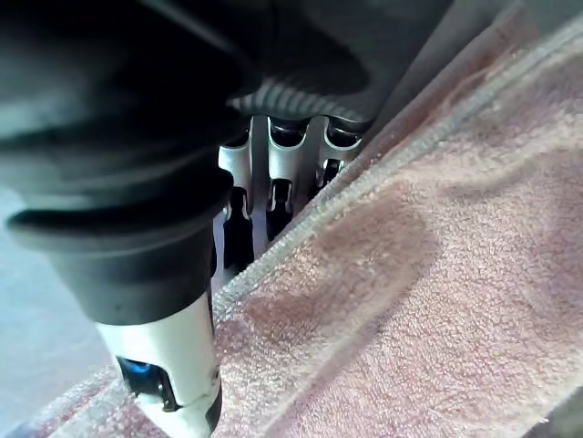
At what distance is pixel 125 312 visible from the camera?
62 mm

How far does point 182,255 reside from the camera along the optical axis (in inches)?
2.37

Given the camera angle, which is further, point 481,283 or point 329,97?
point 481,283

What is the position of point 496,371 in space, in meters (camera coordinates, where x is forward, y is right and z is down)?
(0.126, 0.098, 0.066)

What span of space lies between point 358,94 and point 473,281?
102 millimetres

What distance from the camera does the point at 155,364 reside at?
0.07 metres

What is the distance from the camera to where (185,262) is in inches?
2.43

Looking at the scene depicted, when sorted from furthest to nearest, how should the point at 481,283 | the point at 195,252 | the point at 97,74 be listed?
1. the point at 481,283
2. the point at 195,252
3. the point at 97,74

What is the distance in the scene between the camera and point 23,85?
37 millimetres

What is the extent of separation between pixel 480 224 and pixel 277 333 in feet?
0.32

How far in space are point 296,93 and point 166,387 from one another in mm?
84

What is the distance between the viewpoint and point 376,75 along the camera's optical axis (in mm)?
70

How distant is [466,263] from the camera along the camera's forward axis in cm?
12.2

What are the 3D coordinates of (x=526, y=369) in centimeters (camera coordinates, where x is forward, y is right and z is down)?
(12.4, 11.1, 6.3)

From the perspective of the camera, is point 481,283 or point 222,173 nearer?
point 222,173

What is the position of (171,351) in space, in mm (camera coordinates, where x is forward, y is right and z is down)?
(71, -29, 31)

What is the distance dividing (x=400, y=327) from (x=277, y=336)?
0.06m

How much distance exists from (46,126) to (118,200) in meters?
0.01

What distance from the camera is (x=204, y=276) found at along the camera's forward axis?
0.07 meters

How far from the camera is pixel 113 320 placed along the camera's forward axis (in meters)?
0.06

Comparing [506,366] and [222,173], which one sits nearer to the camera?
[222,173]

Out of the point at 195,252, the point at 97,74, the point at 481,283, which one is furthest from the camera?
the point at 481,283

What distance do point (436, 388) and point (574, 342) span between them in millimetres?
63
